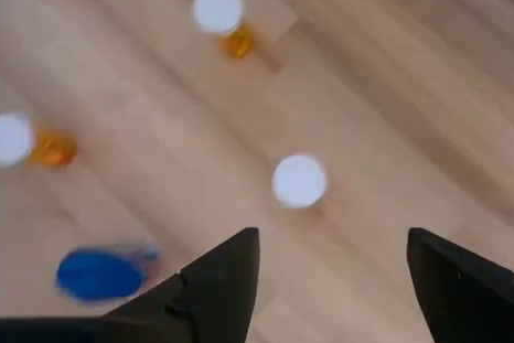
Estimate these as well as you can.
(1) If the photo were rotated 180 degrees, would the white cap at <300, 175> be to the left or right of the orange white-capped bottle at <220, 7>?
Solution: left
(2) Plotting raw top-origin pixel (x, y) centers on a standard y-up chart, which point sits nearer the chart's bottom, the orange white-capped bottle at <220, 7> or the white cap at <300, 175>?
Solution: the orange white-capped bottle
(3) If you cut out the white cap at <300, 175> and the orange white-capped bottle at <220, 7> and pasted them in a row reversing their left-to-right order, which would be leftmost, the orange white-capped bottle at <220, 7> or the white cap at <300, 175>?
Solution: the white cap
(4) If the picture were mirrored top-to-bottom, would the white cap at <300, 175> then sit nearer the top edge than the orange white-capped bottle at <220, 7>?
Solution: yes
